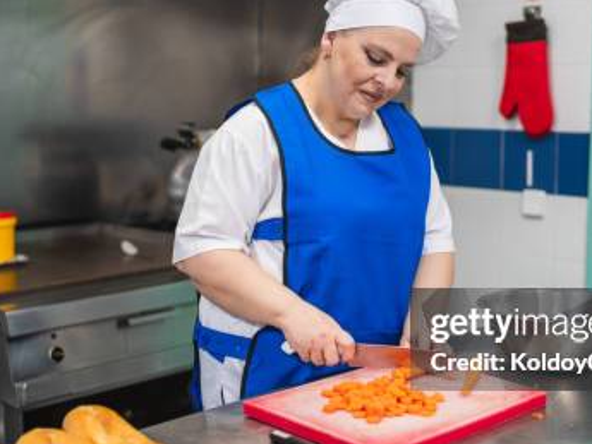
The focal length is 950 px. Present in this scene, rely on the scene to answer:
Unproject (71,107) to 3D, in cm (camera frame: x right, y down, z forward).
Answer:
(-85, -44, 362)

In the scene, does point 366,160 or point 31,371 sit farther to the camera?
point 31,371

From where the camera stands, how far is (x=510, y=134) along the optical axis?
3.36 m

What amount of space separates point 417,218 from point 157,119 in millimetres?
2027

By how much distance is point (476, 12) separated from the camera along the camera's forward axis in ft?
11.3

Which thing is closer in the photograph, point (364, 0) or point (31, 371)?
point (364, 0)

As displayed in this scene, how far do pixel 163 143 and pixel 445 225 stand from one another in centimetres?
163

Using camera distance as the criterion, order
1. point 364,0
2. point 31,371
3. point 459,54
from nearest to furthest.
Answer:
1. point 364,0
2. point 31,371
3. point 459,54

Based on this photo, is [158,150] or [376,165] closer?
[376,165]

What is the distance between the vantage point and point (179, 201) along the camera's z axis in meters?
3.60

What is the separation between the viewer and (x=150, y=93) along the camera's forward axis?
3871 millimetres

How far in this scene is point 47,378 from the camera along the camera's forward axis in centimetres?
267

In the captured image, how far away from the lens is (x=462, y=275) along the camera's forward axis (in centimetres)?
360

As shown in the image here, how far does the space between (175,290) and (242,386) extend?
39.7 inches

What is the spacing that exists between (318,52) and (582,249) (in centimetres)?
151

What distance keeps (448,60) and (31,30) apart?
1543 mm

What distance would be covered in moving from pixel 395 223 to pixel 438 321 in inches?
15.0

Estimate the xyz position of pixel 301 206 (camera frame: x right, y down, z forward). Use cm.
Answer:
(1, -3, 194)

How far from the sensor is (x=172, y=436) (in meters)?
1.57

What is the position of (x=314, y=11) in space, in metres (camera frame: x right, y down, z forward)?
(0.08, -0.89, 3.99)

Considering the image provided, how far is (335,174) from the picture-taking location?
77.6 inches

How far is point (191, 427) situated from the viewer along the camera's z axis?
1.61 meters

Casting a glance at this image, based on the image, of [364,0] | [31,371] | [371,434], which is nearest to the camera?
[371,434]
